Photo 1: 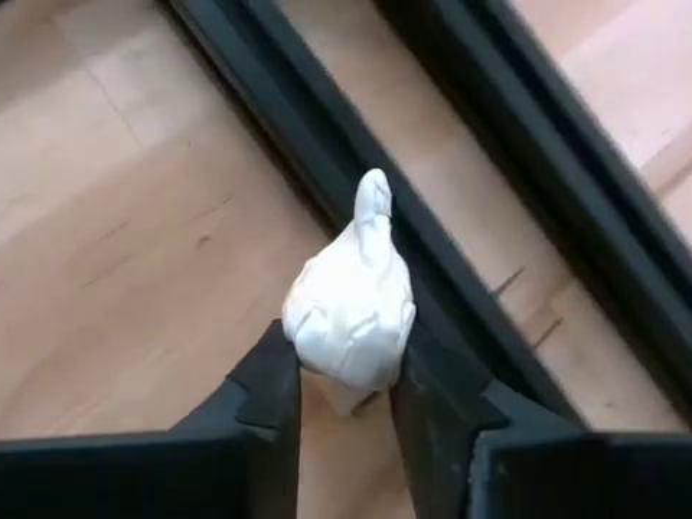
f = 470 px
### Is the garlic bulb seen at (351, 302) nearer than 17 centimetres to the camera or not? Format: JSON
{"estimate": true}

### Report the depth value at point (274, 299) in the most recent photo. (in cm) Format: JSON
{"estimate_cm": 12.7}

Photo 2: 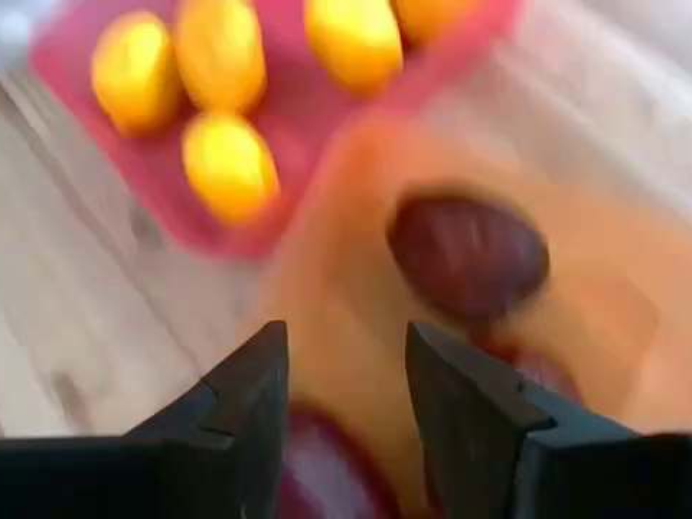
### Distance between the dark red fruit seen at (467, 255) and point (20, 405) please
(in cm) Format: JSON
{"estimate_cm": 29.1}

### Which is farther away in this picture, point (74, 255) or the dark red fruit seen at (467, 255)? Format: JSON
{"estimate": "point (74, 255)"}

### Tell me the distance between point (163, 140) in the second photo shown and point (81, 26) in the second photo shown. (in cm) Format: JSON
{"estimate_cm": 8.1}

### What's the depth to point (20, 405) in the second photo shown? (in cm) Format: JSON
{"estimate_cm": 28.7}

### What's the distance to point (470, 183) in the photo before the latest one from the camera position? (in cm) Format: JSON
{"estimate_cm": 14.2}

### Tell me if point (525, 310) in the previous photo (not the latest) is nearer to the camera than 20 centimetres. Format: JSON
{"estimate": true}

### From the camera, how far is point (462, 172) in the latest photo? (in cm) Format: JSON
{"estimate_cm": 27.7}

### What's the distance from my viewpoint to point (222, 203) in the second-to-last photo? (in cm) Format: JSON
{"estimate_cm": 12.6}

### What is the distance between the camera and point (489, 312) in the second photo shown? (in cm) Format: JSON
{"estimate_cm": 20.9}

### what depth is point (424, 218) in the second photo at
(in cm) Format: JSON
{"estimate_cm": 21.7}

